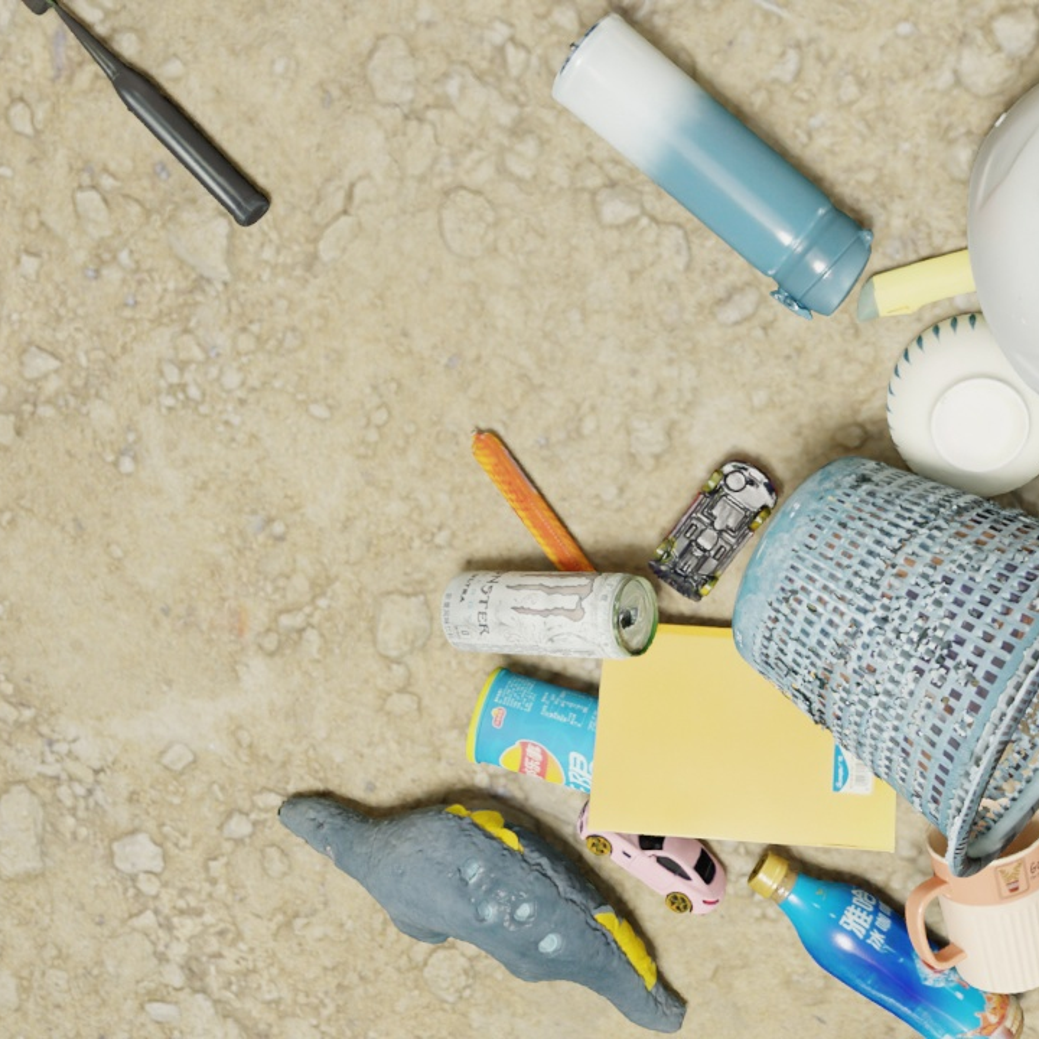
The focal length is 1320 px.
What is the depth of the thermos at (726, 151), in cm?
81.3
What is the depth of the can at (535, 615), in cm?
90.6
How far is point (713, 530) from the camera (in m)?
0.88
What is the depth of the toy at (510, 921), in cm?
99.7
